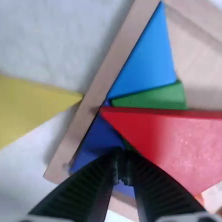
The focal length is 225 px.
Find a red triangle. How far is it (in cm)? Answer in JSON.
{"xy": [199, 145], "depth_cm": 10.7}
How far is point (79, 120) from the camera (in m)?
0.116
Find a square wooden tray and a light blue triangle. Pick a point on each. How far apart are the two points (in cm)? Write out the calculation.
Square wooden tray: at (111, 70), depth ≈ 10.5 cm
Light blue triangle: at (149, 60), depth ≈ 10.2 cm
Difference in the image plane ≈ 1.8 cm
Depth difference = 10.5 - 10.2 = 0.3 cm
Distance = √(difference in the image plane² + depth difference²) = √(1.8² + 0.3²) = 1.8 cm
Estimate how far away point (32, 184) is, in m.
0.142
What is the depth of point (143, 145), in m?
0.109
